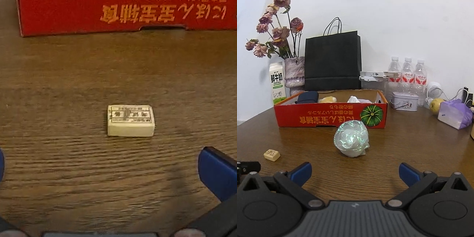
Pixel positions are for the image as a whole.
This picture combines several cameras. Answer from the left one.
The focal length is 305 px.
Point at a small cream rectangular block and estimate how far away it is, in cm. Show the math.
Position in the image: (130, 121)
Endpoints: (107, 120), (154, 120)
Size in the image = 154 - 107 = 47 px
Actual size ≈ 3.2 cm
Distance = focal length · actual size / size in the image = 305 · 3.2 / 47 = 20.8 cm
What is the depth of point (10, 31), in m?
0.341
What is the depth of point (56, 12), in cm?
31.3
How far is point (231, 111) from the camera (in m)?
0.231
